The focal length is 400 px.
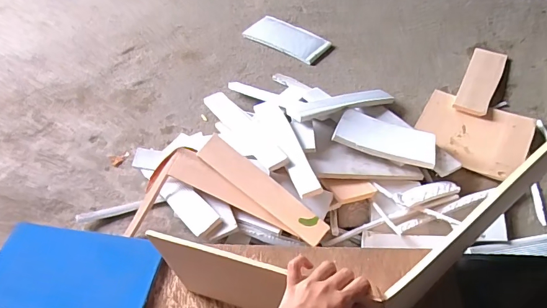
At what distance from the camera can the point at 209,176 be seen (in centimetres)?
76.1

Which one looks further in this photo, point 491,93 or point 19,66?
point 19,66

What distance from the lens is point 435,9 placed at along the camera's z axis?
1.224 m

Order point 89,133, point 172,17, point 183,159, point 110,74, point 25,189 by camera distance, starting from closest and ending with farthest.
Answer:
point 183,159 < point 25,189 < point 89,133 < point 110,74 < point 172,17

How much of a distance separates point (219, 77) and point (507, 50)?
2.580 feet

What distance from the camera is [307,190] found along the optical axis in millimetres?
687

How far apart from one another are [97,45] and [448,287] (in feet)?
3.719

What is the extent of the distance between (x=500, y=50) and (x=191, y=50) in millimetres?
863

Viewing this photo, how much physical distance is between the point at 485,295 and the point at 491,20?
2.849ft

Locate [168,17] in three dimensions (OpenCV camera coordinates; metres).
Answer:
(-0.339, -0.443, 1.287)

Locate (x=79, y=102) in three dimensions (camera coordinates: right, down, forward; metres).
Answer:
(-0.515, -0.136, 1.051)

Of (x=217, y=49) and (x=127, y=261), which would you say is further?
(x=217, y=49)

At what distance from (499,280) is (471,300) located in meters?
0.066

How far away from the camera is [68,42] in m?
1.226

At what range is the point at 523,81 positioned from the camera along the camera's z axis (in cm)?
99.3

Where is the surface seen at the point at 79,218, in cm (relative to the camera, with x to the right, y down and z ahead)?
(-39.1, 12.9, 79.8)

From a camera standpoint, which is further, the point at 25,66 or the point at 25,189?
the point at 25,66

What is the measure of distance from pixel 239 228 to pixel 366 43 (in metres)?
0.695

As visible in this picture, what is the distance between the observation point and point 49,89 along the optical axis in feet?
3.561

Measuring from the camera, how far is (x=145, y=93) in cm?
105.5

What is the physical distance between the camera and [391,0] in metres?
1.284

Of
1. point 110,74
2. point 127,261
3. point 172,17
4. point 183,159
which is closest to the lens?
point 127,261

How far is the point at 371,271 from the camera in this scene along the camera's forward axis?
629 mm
